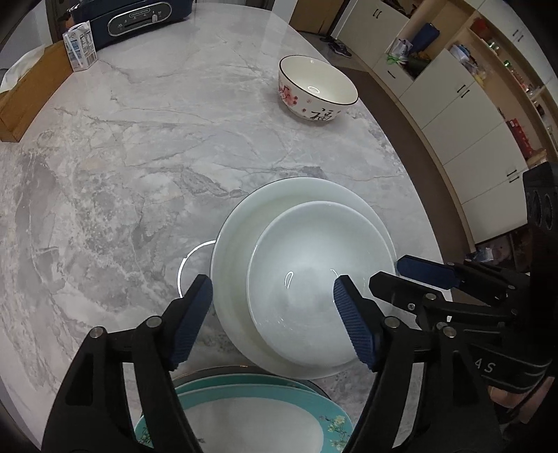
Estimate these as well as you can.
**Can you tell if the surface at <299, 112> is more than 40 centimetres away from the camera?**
no

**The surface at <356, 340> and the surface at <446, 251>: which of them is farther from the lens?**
the surface at <446, 251>

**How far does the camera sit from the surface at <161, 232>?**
about 20.0 centimetres

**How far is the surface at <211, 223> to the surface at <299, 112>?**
about 19.7 centimetres

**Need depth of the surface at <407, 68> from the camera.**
about 157.2 centimetres

